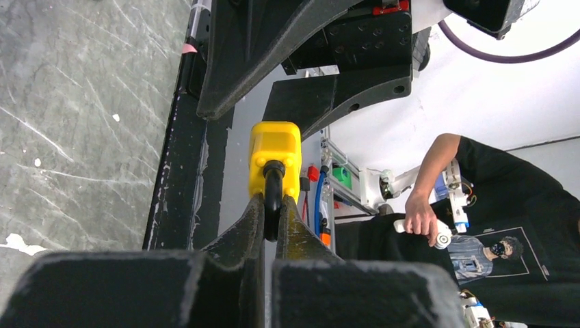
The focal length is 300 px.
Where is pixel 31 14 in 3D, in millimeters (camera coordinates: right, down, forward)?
(-288, -169, 327)

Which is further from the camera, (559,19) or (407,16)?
(559,19)

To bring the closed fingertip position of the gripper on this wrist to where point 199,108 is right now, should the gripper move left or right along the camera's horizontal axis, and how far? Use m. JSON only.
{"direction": "left", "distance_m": 0.039}

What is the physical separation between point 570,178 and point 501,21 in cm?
231.4

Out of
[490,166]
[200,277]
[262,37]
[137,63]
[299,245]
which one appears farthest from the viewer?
[490,166]

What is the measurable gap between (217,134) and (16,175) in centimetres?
29.1

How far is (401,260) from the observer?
0.946 meters

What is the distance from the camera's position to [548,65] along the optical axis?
1.376 metres

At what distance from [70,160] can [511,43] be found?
1577mm

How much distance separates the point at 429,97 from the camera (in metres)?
1.597

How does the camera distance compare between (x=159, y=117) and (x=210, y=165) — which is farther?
(x=210, y=165)

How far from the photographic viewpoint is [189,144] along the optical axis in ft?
1.568

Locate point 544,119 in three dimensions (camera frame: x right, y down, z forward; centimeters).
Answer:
(149.3, -27.3, 171.0)

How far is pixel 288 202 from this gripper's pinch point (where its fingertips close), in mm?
22

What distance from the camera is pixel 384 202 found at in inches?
44.32

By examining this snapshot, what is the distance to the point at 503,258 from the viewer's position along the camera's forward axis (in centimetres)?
88.7

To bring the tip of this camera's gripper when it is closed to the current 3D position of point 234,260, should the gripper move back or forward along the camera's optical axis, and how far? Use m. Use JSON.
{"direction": "back", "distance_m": 0.078}

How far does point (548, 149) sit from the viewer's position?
190.7 centimetres

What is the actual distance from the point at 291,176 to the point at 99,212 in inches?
12.03

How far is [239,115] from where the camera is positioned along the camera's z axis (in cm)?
60.2

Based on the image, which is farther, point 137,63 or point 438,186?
point 438,186

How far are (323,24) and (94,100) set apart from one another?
0.342 metres

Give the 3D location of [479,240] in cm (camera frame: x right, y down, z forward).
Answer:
(61.5, 24.0, 94.4)

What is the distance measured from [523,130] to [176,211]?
214.7 centimetres

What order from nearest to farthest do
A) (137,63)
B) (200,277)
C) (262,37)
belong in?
(200,277)
(262,37)
(137,63)

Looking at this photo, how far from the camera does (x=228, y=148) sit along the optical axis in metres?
0.555

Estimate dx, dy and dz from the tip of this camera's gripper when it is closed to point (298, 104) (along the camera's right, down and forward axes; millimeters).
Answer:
(13, -60, 59)
